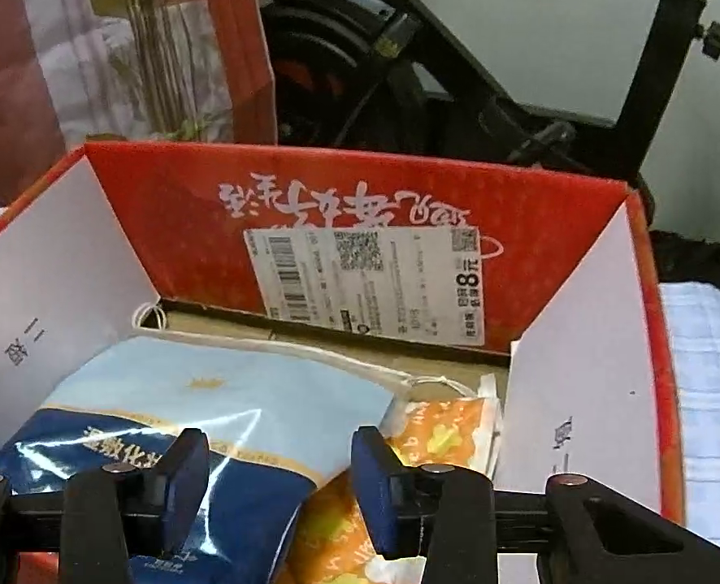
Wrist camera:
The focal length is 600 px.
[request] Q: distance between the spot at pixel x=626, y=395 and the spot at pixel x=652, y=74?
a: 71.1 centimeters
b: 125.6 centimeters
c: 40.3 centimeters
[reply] a
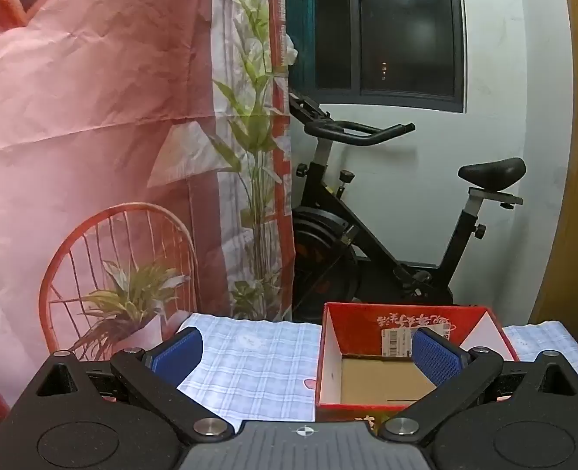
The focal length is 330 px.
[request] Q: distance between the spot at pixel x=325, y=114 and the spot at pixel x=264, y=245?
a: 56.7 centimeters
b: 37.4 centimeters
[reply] a
